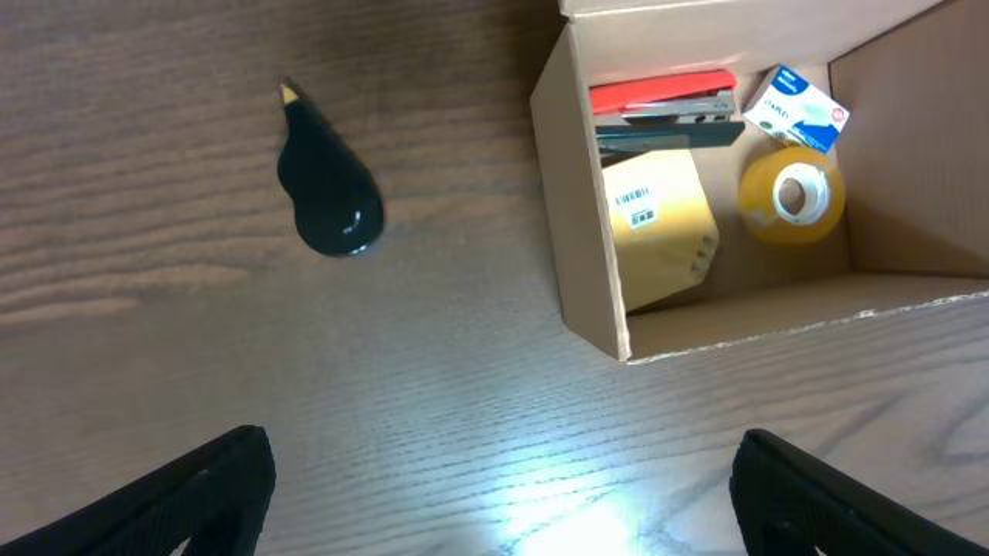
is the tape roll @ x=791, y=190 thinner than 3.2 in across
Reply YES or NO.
YES
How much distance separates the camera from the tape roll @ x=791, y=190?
0.293 m
